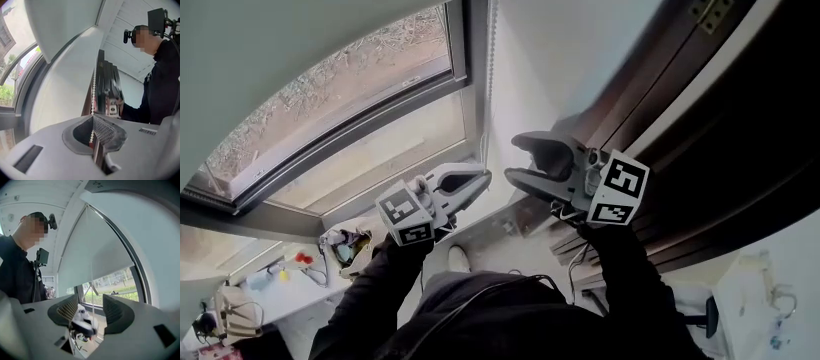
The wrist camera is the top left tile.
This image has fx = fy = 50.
**Along the viewing direction, how far away is the point at (x=61, y=79)? Round it.**
About 25 centimetres.

**Along the viewing direction, how far away is the point at (x=125, y=96)? Round it.**
About 155 centimetres.

**Along the viewing direction, how far away is the point at (x=56, y=73)? Round it.**
About 25 centimetres.

**Along the viewing direction, how far away is the point at (x=89, y=70)? Round it.**
About 29 centimetres.

**Along the viewing direction, how far away is the point at (x=109, y=59)? Round it.**
About 159 centimetres.

**Along the viewing direction, how far away is the point at (x=74, y=97)? Round it.**
About 23 centimetres.

